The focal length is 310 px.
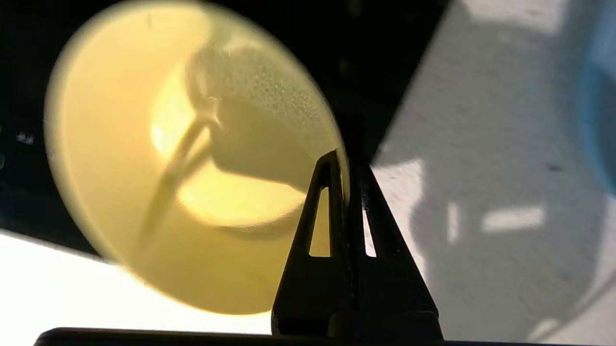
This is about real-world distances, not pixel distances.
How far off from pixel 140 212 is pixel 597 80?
252mm

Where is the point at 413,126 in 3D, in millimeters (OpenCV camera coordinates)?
(59, -29, 173)

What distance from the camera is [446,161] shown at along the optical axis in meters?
0.181

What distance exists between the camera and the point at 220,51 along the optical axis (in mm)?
140

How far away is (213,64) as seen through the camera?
14.5 cm

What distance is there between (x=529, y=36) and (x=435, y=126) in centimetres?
6.5

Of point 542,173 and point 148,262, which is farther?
point 542,173

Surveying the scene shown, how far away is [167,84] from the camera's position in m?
0.148

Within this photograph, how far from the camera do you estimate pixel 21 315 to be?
191mm

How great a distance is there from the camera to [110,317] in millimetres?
198

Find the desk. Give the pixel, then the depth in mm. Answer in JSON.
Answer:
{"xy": [481, 144], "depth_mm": 179}

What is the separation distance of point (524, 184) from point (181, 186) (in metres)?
0.202

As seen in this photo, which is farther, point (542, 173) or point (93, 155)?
point (542, 173)

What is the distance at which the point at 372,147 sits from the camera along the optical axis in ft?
0.577

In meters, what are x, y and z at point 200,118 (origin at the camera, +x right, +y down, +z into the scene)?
(-0.054, -0.030, 0.157)

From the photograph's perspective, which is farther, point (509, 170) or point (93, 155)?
point (509, 170)

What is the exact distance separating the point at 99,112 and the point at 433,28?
0.165m

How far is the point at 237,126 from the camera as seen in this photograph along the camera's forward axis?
0.158 m
